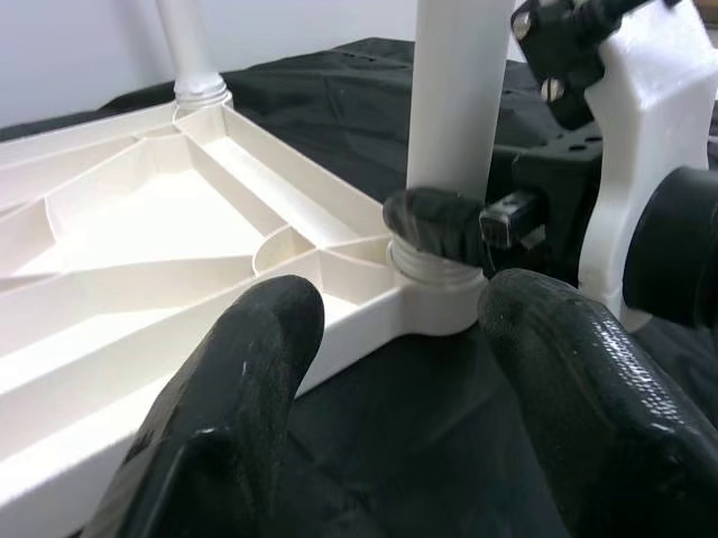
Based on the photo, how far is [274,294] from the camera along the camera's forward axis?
83 mm

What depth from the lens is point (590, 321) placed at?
0.068 meters

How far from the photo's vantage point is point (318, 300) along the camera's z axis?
93 mm

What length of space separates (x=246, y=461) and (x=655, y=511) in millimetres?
50

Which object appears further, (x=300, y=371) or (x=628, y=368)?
(x=300, y=371)

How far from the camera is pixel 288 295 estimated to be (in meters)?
0.083

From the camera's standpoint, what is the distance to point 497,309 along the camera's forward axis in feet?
0.302

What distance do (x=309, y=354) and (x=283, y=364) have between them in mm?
18

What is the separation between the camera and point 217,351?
0.063m

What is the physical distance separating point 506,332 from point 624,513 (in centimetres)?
3.4

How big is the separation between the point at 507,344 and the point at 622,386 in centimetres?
2.8

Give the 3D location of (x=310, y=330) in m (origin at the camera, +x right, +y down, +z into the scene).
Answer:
(-0.010, 0.011, 0.087)

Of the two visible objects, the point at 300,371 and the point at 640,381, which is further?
the point at 300,371

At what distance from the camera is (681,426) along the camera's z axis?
0.053m

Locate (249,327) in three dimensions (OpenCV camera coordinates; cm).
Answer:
(-1.7, 0.9, 6.8)

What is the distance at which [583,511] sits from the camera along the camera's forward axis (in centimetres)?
6.2

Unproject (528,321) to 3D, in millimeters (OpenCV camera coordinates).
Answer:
(28, 8, 76)

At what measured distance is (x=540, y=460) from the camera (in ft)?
0.244

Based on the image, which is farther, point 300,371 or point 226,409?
point 300,371
